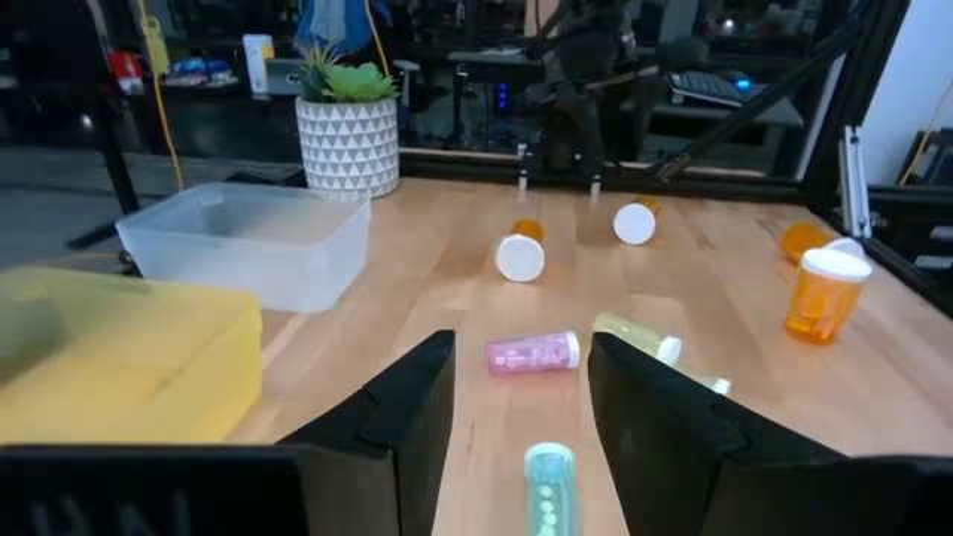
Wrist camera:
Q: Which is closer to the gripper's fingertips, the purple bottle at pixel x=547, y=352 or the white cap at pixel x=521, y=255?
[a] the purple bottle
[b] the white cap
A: a
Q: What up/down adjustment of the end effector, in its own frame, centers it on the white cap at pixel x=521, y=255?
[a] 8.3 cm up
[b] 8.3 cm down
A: b
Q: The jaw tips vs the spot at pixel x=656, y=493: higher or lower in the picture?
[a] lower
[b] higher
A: b
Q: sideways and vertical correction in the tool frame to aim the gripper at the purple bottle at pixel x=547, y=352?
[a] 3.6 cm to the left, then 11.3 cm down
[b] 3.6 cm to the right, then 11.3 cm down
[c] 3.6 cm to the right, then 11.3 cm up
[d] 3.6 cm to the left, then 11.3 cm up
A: b
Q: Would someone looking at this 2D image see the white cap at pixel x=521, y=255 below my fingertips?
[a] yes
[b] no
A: b
